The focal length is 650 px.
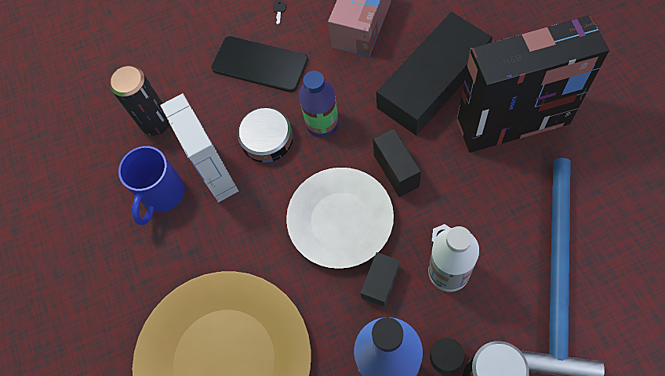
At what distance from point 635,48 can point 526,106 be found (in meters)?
0.286

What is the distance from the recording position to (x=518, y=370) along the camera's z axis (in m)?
0.762

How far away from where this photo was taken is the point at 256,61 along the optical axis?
43.10 inches

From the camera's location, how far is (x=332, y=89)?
3.148 feet

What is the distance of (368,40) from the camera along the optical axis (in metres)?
1.044

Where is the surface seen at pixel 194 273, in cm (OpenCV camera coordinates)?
(-20.7, 12.8, 96.9)

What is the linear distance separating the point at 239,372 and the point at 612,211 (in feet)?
1.925

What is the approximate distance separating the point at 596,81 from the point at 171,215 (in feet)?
2.312

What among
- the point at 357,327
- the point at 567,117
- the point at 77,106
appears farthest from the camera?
the point at 77,106

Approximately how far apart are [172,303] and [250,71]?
403 millimetres

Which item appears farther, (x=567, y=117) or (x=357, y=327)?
(x=567, y=117)

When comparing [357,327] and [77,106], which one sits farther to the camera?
[77,106]

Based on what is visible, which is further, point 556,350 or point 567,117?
point 567,117

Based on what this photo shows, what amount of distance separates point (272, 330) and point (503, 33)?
0.615 meters

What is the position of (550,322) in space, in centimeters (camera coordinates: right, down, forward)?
(29.6, 18.3, 88.4)

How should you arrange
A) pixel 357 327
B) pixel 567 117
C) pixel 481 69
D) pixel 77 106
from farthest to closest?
pixel 77 106 > pixel 567 117 > pixel 357 327 > pixel 481 69

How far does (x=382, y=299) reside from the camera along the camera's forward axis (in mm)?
896

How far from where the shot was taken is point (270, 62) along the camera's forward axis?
109.2 cm

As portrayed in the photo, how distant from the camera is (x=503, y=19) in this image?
109.6cm

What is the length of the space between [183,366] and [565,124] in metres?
0.676

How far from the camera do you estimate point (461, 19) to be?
104.0 centimetres

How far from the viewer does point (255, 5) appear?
1.151 m

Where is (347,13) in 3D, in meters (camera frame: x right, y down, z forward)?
(0.024, -0.279, 1.038)
